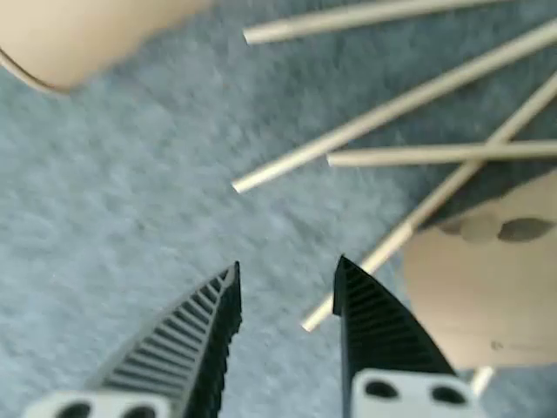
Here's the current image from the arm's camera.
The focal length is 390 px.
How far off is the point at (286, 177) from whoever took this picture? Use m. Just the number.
0.20
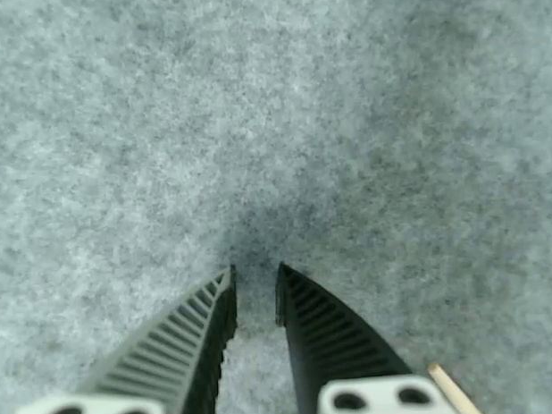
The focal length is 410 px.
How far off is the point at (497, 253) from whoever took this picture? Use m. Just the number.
0.13
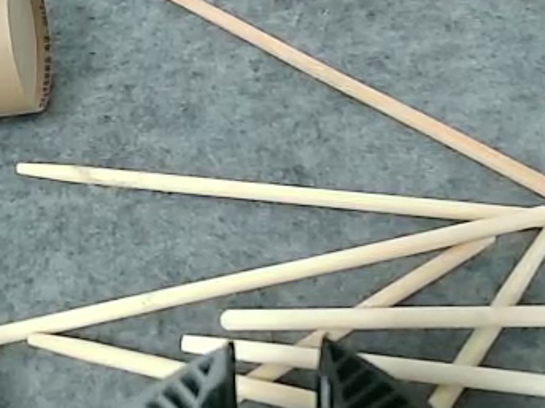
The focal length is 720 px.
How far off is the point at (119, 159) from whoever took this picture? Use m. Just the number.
0.23
